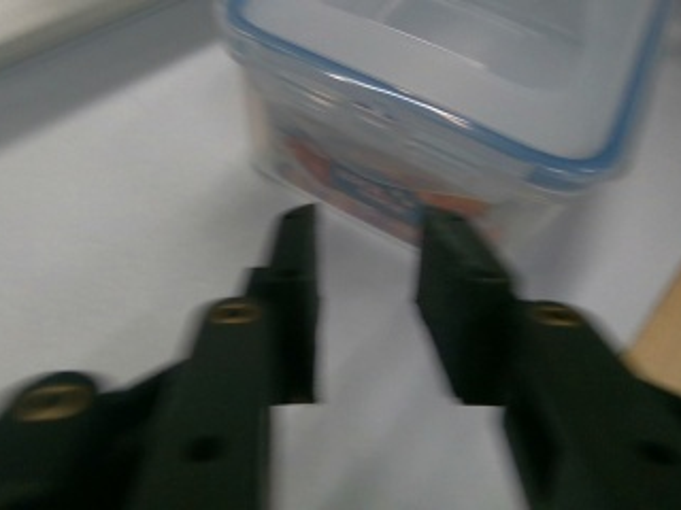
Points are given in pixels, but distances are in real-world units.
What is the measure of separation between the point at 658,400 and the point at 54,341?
0.521ft

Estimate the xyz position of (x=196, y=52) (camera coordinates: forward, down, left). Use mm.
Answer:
(228, -101, 71)

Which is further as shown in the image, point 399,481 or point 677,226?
point 677,226

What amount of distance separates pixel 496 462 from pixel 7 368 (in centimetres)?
15.2

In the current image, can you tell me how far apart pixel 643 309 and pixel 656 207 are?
5.6 centimetres

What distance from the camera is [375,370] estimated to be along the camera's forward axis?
151mm

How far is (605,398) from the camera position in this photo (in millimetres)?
61

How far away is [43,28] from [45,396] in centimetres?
20.9

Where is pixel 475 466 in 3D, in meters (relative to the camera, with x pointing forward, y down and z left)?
(0.138, 0.064, -0.041)

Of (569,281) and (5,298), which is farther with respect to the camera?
(569,281)

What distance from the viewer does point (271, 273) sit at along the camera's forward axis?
0.086m

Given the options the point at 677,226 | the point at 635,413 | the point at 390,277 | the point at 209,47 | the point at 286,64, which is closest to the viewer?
the point at 635,413

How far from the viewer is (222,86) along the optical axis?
8.55 inches

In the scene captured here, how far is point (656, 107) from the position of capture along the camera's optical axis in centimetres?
24.1

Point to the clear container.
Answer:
(441, 94)

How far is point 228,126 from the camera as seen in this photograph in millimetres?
203

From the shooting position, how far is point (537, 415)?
0.065m

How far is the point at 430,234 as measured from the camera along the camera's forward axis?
10.4 cm
